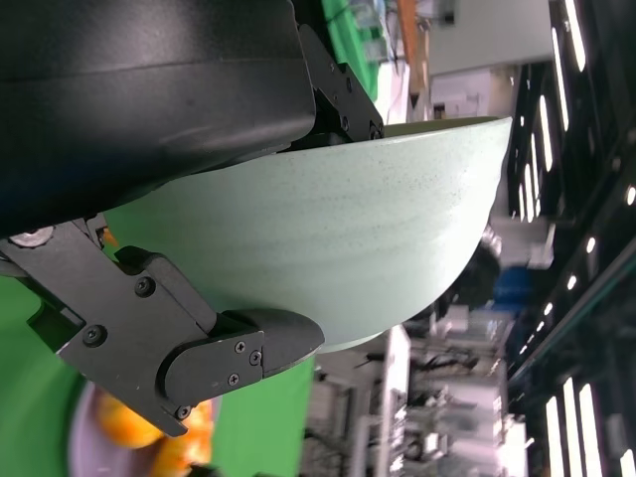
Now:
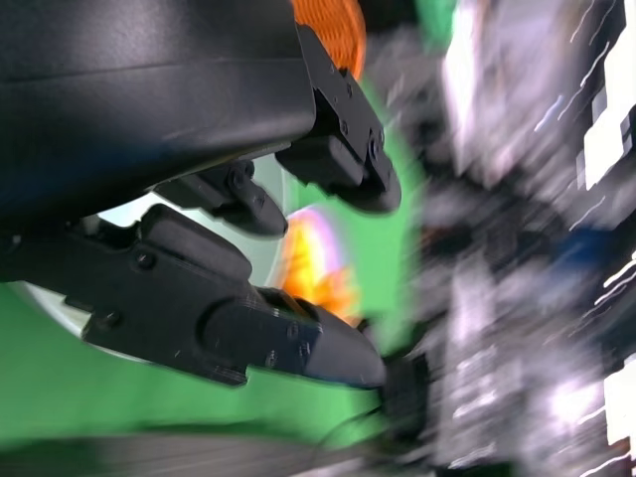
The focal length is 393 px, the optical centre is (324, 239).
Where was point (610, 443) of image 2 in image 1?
out of view
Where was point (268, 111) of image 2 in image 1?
on the gripper
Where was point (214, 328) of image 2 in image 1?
on the gripper
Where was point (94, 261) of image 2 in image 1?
on the gripper
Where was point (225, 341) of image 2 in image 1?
on the gripper
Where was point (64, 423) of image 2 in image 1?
out of view
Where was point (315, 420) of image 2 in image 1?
out of view
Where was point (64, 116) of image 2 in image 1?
on the gripper
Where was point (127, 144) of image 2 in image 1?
on the gripper
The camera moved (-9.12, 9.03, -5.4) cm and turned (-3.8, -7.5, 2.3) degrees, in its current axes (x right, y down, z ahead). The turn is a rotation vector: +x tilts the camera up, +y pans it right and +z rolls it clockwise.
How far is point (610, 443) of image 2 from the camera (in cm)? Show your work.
Same point in image 1: out of view, so can't triangulate
Estimated depth ≈ 224.5 cm
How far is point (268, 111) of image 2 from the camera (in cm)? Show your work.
Same point in image 1: it moves with the camera, so can't triangulate
Estimated depth ≈ 6.7 cm
